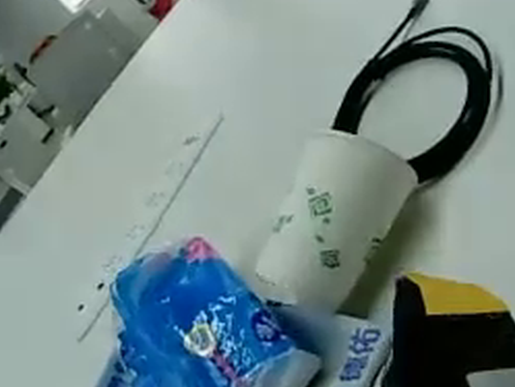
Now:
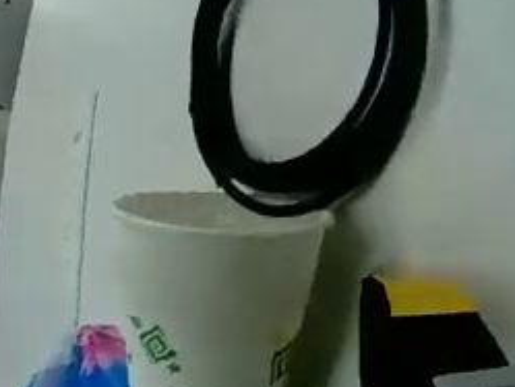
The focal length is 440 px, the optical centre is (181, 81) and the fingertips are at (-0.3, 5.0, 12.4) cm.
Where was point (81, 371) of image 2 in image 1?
[186, 262]
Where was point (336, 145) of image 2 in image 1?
[425, 157]
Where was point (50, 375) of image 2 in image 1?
[158, 259]
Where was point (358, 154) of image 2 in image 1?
[434, 164]
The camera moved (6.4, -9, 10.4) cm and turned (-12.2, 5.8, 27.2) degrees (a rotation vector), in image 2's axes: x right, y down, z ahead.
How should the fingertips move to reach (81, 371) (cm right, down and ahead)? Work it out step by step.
Same point in image 1: (186, 262)
Lens distortion: too large to triangulate
Depth ≈ 17.5 cm
Right of the camera ≈ -4.8 cm
Down from the camera ≈ 14.0 cm
Offset = (right, down, depth) − fingertips = (-4.8, 14.0, 17.5) − (-0.3, 5.0, 12.4) = (-4.5, 9.0, 5.1) cm
Would closing now pinch that exact spot? no
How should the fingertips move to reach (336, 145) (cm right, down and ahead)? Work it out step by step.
Same point in image 1: (425, 157)
Lens distortion: large, but it mostly cancels out here
With the camera's turn undone = (425, 157) rotated by (12.2, -5.8, -27.2) degrees = (360, -41)
Shift in y = -41 − 145 = -186 px
Pixels from centre = -41 − 81 = -122 px
Depth = (focal length × move down − pixels from centre × move ahead) / shift = (440 × (-9) − (-122) × 10.4) / (-186) = (-3960 − (-1268.8)) / (-186) = -2691.2 / (-186) = 14.5 cm
Right of the camera ≈ 5.4 cm
Down from the camera ≈ 2.2 cm
Offset = (right, down, depth) − fingertips = (5.4, 2.2, 14.5) − (-0.3, 5.0, 12.4) = (5.7, -2.8, 2.1) cm
Would closing now pinch that exact spot? no
